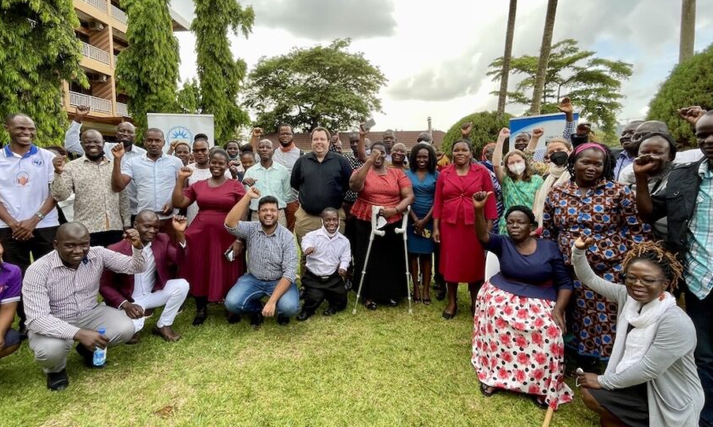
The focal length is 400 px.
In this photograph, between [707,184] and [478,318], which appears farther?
[478,318]

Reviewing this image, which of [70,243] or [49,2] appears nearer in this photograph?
[70,243]

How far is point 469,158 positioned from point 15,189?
482cm

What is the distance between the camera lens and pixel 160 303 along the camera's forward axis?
13.6ft

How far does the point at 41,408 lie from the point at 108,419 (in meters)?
0.57

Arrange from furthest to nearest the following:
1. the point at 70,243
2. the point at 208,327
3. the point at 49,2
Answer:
1. the point at 49,2
2. the point at 208,327
3. the point at 70,243

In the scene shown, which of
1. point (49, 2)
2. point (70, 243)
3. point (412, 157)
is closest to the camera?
point (70, 243)

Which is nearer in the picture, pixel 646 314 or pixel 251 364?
pixel 646 314

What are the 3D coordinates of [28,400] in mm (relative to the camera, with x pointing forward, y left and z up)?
(2947, 2514, -1435)

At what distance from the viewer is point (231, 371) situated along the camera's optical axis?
351 centimetres

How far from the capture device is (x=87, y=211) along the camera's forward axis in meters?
4.17

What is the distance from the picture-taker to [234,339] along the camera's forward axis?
4.16 meters

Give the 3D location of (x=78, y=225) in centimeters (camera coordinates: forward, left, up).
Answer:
(324, 230, -10)

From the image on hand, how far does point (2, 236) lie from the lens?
3.97m

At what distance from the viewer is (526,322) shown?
3210 mm

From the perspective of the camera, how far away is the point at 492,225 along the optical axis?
491 centimetres

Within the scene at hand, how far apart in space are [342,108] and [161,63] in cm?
1891

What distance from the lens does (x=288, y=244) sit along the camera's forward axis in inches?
177

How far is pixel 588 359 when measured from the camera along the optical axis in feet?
12.0

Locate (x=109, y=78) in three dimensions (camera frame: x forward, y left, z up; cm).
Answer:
(2205, 1379, 752)

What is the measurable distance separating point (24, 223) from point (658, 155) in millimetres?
5616

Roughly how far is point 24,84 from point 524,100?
30436mm

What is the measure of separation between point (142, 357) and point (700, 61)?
7.62 meters
